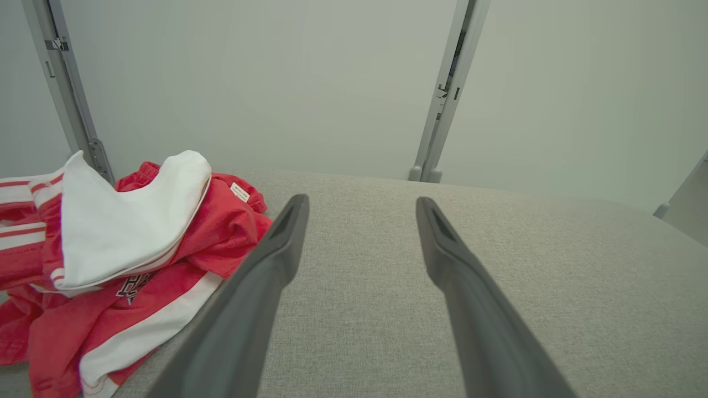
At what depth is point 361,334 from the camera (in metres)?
0.236

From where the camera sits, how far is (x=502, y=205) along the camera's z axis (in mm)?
471

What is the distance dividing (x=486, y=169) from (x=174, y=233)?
3.028ft

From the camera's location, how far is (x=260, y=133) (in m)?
0.801

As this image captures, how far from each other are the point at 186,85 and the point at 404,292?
0.775 meters

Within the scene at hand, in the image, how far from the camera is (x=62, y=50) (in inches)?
24.97

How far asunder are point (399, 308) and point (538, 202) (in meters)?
0.409

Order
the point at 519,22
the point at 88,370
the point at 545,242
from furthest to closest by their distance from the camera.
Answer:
the point at 519,22 > the point at 545,242 > the point at 88,370

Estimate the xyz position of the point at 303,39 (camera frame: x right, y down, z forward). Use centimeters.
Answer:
(-13.0, -38.7, 68.8)

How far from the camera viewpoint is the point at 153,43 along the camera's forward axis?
66.2 cm

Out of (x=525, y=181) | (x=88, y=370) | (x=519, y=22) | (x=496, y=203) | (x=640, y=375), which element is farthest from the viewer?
(x=525, y=181)

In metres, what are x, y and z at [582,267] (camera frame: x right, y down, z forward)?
(0.306, 0.104, 0.351)

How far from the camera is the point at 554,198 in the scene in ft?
1.803

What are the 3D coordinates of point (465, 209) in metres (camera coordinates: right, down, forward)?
(0.181, 0.032, 0.437)

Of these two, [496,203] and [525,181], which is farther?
[525,181]

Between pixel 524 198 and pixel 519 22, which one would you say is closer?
pixel 524 198

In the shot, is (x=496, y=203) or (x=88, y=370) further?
(x=496, y=203)

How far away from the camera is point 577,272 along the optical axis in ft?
1.114

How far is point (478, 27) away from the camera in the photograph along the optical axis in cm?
70.0

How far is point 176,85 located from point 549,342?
0.920 m

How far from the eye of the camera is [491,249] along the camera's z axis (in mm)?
354

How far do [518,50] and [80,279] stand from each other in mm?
951

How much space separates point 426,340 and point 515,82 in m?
0.804
